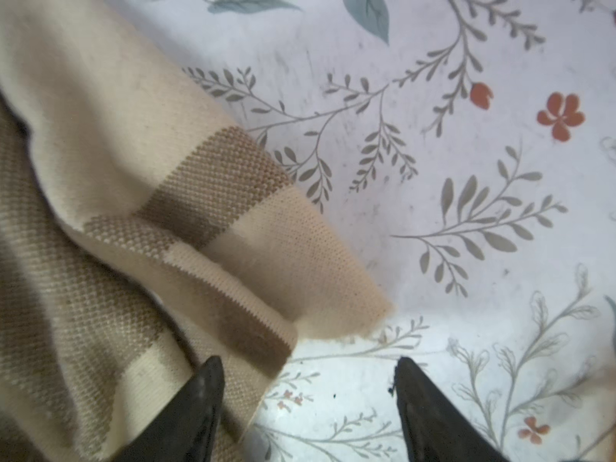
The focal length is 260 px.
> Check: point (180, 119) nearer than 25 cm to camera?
yes
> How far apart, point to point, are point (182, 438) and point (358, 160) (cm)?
about 10.6 cm
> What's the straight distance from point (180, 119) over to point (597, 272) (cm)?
about 17.8 cm
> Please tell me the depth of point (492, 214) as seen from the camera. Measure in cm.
about 10.7 cm
